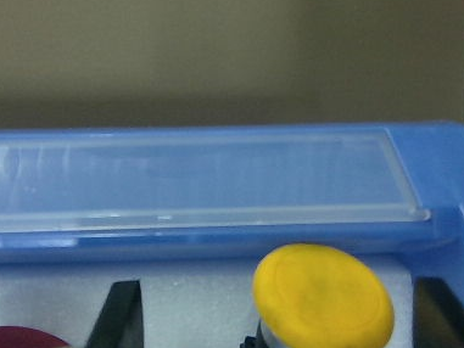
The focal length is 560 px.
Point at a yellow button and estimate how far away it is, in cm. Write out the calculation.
Position in the image: (320, 299)
Edge pixels: (256, 302), (391, 302)
Apparent size = 391 − 256 = 135 px
True size ≈ 3.6 cm
Depth = focal length × true size ÷ apparent size = 560 × 3.6 ÷ 135 = 14.9 cm
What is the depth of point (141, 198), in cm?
16.7
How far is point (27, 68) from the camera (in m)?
0.226
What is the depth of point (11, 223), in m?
0.161
